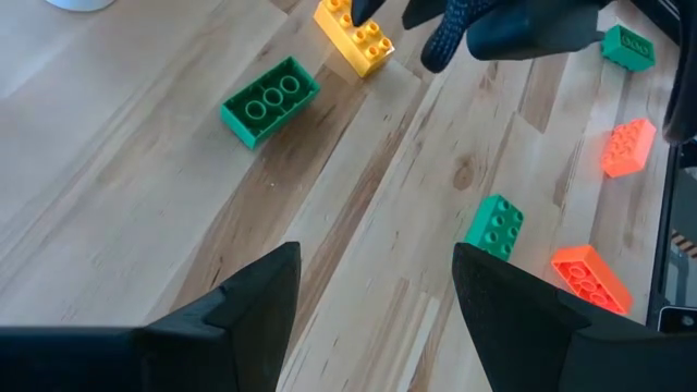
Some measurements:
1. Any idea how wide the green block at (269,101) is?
approximately 35mm
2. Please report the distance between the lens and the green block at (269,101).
approximately 246mm
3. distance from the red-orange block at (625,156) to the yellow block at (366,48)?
approximately 298mm
